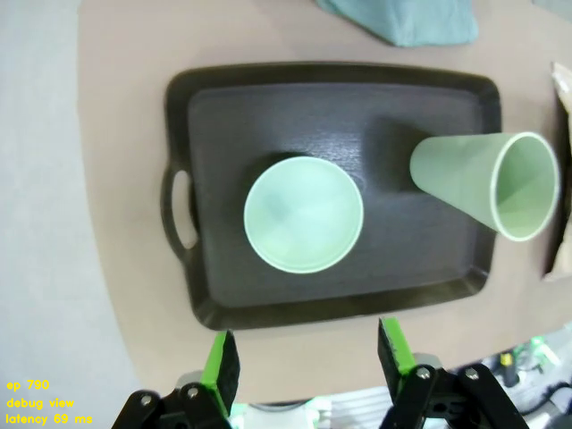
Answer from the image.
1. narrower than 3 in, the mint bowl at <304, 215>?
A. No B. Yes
A
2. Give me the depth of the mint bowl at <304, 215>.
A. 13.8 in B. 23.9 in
A
